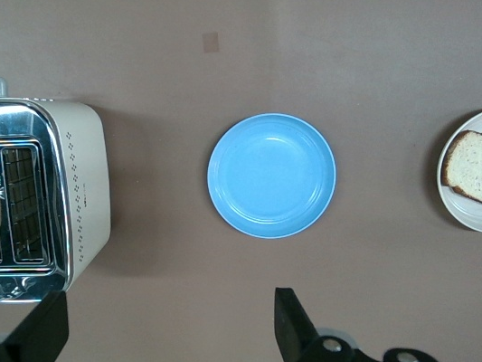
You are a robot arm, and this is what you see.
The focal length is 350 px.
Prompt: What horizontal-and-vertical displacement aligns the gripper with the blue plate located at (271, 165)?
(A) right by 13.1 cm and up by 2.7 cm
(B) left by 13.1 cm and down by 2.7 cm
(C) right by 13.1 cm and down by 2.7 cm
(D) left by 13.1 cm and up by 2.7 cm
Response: (A) right by 13.1 cm and up by 2.7 cm

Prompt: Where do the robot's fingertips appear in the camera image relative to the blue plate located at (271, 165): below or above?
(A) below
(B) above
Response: (A) below

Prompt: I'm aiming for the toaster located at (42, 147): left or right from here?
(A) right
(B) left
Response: (B) left

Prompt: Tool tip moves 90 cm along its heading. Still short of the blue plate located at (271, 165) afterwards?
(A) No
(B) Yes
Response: (A) No

